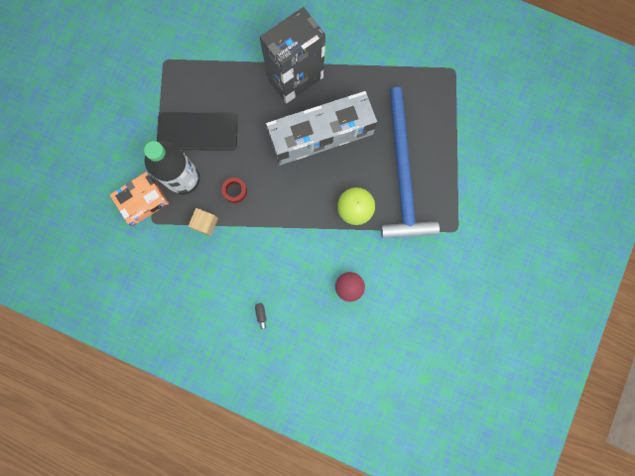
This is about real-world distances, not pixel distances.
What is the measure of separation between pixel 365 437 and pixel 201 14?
92.0 cm

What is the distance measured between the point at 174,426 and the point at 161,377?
94.1 centimetres

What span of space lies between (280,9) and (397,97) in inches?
12.55

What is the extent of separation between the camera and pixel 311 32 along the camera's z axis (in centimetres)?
80.2

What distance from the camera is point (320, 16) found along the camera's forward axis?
979 millimetres

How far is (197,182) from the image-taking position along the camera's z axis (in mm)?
919

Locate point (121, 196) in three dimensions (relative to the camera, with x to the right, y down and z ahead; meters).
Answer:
(-0.380, -0.080, 0.893)

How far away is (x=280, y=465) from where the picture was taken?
5.478ft

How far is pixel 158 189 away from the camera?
35.30 inches

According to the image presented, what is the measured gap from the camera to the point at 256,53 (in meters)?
0.966

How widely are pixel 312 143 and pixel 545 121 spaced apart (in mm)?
493

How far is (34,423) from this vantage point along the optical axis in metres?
1.678

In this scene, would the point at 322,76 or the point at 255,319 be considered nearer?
the point at 255,319

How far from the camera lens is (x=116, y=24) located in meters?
0.971

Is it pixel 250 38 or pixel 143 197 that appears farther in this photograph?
pixel 250 38

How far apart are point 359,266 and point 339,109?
30.5 centimetres

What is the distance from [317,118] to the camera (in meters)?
0.877

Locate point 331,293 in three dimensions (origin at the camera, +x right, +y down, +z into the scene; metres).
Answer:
(0.028, 0.108, 0.900)

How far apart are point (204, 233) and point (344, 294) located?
11.60 inches

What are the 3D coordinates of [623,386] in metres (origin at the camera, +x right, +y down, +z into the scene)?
(1.145, 0.555, 1.724)
